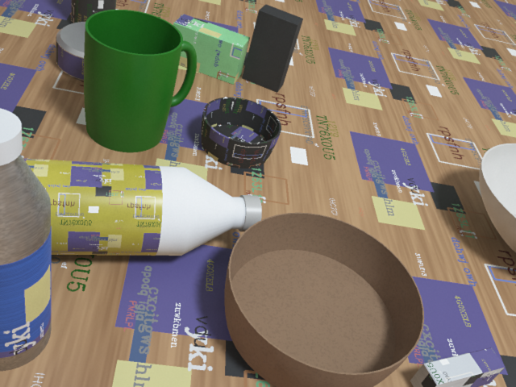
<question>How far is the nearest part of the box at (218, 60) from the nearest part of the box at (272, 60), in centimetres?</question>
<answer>0.4 centimeters</answer>
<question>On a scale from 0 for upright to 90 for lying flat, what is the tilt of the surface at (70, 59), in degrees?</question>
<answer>0°</answer>
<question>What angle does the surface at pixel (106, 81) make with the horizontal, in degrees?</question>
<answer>89°</answer>
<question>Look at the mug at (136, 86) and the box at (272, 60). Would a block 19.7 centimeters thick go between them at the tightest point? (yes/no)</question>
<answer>no</answer>
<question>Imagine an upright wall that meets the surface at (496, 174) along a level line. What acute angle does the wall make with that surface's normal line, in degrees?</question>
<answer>50°</answer>
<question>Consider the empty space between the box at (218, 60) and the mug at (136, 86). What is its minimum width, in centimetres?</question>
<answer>10.3 centimeters</answer>
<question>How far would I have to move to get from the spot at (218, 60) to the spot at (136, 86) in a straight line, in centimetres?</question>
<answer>20.2 centimeters</answer>
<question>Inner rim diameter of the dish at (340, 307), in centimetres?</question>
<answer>14.4 centimeters</answer>
